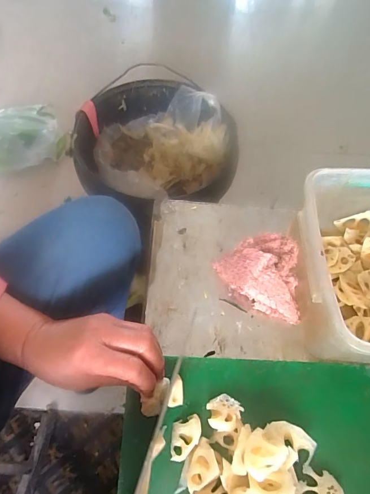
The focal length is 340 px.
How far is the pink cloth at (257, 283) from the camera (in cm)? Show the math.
Edge pixels: (269, 233), (269, 317)
Physical size ≈ 10.2 cm
Apparent size = 317 - 233 = 84 px
Depth = focal length * physical size / apparent size = 340 * 10.2 / 84 = 41.3 cm
